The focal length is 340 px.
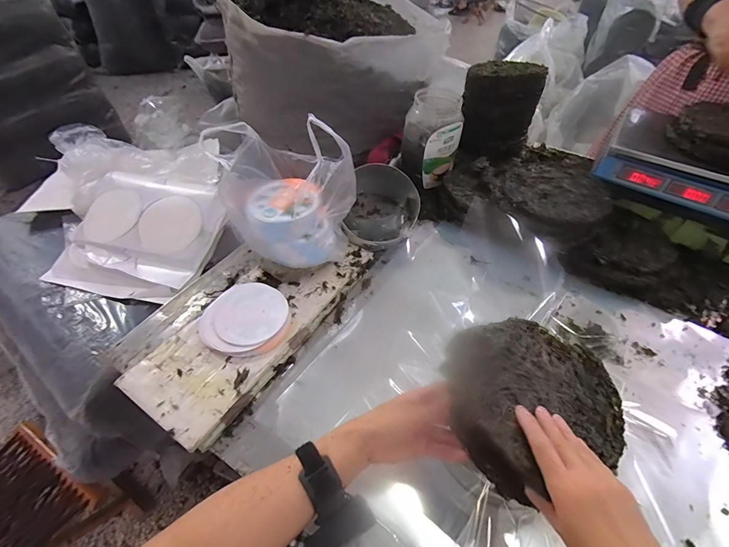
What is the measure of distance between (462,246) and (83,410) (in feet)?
2.70

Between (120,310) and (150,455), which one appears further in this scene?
(150,455)

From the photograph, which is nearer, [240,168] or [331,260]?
[240,168]

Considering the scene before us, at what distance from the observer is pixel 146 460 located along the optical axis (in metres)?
1.09

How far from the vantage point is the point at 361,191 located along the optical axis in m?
0.91

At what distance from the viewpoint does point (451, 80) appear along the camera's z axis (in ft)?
4.17

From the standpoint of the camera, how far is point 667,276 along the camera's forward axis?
0.66m

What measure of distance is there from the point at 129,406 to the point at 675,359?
101.6 cm

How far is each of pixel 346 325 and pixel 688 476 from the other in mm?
531

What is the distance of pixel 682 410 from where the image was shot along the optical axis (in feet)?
1.75

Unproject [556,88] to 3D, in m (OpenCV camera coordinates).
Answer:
(1.134, -1.094, 2.028)

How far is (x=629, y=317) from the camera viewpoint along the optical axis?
0.64 m

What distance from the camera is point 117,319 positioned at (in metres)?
0.75

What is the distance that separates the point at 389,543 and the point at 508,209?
60.1 cm

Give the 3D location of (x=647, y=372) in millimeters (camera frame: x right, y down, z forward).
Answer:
(469, 164, 569)

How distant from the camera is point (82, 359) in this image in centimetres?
67.1

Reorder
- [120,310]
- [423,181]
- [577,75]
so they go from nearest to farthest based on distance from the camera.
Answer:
[120,310] → [423,181] → [577,75]

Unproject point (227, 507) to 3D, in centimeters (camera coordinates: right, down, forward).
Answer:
(-13.1, 22.5, 32.9)

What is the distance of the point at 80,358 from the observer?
673 millimetres

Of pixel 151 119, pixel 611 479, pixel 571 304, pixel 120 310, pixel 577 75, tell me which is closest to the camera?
pixel 611 479

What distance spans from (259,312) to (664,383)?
679 mm

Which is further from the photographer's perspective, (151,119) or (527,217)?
(151,119)

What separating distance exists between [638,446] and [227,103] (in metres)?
1.72
